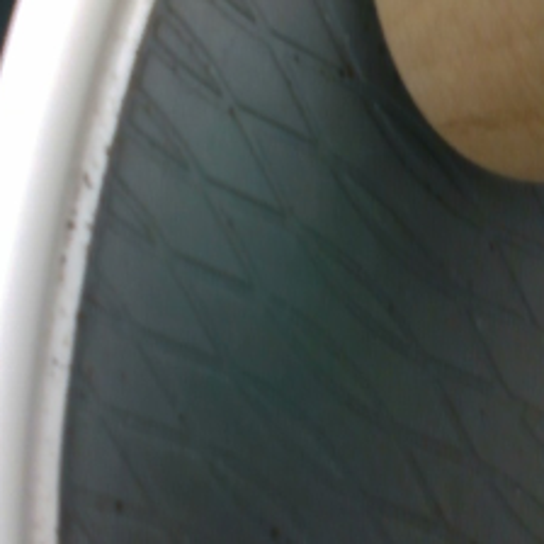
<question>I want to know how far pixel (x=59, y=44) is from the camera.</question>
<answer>Approximately 3.6 inches</answer>
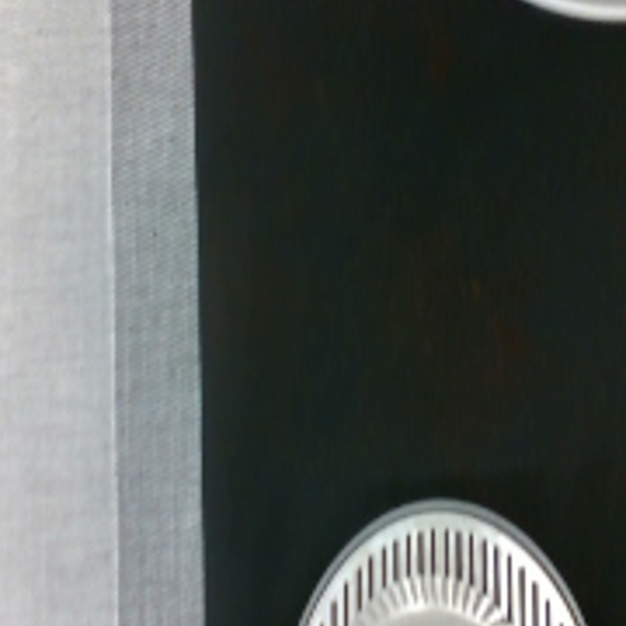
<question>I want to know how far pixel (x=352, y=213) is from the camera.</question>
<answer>Approximately 16.7 inches</answer>
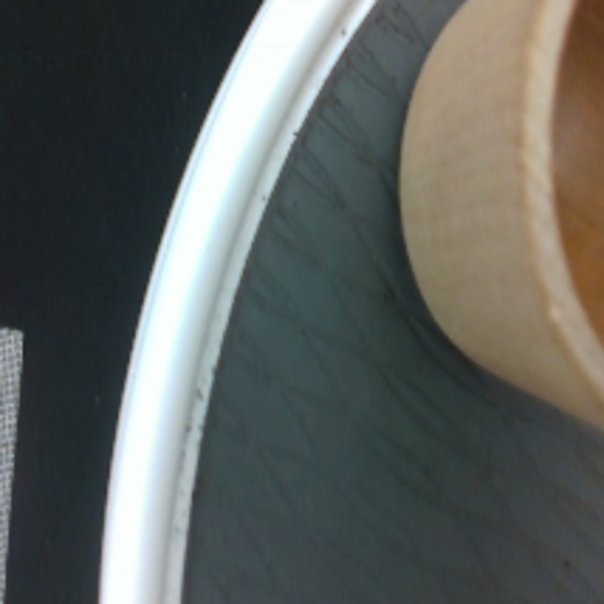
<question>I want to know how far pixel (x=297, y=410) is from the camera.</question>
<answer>Approximately 6.2 inches</answer>
